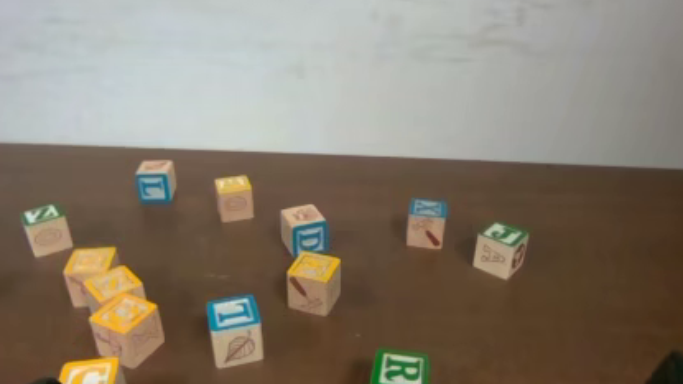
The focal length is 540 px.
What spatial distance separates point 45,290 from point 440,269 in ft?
1.009

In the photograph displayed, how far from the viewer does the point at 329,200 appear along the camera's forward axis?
21.28 inches

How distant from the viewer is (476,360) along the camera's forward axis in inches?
13.43

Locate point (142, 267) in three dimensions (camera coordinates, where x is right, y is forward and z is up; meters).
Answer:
(-0.161, 0.425, -0.061)

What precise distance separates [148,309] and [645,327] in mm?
341

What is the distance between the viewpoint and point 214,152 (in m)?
0.645

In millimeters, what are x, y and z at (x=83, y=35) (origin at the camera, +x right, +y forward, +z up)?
(-288, 593, 174)

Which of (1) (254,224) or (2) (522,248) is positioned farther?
(1) (254,224)

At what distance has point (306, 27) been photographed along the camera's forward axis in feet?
1.899

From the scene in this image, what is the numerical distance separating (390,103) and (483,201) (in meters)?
0.158

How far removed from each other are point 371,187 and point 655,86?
333mm

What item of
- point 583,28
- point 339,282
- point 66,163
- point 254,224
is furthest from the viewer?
point 66,163

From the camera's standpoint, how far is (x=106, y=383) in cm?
27.8

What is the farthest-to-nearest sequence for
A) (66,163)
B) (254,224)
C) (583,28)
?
1. (66,163)
2. (583,28)
3. (254,224)

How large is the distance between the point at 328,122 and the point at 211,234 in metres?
0.219

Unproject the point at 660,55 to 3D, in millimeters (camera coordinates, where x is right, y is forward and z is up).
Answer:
(339, 578, 145)

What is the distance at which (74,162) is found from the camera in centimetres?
61.2

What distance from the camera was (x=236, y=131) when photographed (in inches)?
25.15

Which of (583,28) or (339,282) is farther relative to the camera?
(583,28)

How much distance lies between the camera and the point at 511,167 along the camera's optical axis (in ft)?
2.058

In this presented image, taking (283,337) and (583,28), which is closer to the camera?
(283,337)

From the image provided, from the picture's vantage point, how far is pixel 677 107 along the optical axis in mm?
605

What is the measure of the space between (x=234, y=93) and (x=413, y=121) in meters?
0.209
